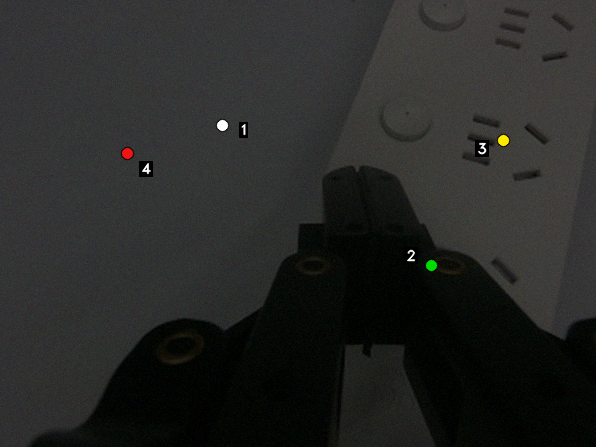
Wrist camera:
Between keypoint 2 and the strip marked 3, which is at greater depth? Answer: the strip marked 3
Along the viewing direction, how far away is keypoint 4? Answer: ~16.0 centimetres
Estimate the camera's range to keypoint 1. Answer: ~15.9 centimetres
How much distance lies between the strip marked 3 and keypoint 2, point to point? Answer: ~6.1 centimetres
